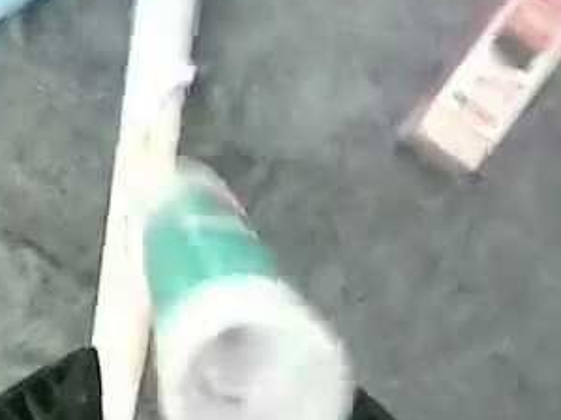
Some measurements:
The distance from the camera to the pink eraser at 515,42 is 0.191 meters.
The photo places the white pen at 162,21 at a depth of 0.167 meters.
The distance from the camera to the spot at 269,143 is 0.194 meters.
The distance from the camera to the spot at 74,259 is 0.185 meters.
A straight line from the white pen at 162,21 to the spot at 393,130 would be 0.062 meters long.
